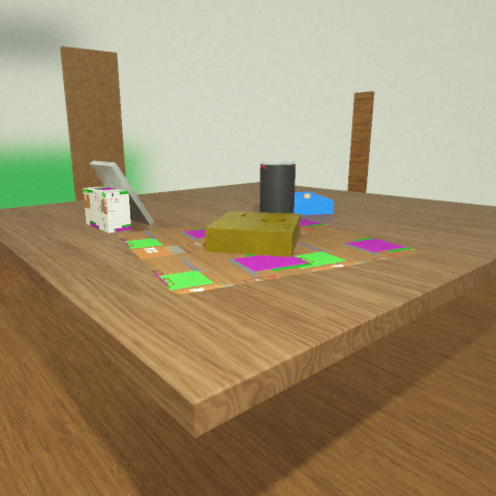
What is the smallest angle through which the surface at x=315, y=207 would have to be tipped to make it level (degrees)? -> 90
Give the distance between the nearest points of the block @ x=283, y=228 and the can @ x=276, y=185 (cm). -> 4.0
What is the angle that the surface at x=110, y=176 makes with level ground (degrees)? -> 59
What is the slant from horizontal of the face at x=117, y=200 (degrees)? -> 90
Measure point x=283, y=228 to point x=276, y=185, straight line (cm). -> 17.7
